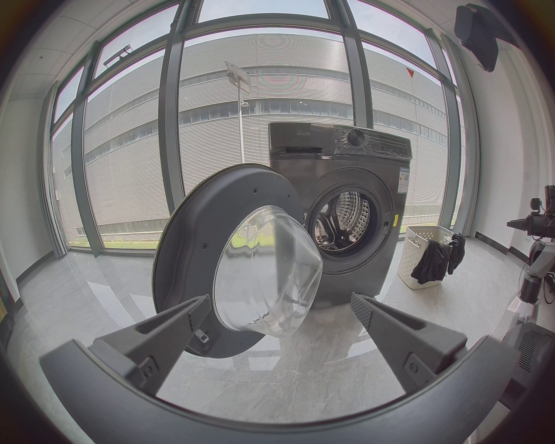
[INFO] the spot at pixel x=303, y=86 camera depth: 0.885 metres
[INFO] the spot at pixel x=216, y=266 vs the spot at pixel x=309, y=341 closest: the spot at pixel x=216, y=266
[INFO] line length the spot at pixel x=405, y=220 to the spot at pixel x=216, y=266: 1.877 metres
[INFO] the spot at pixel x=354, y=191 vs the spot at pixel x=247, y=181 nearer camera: the spot at pixel x=247, y=181
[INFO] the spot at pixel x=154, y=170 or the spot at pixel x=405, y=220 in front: the spot at pixel x=154, y=170
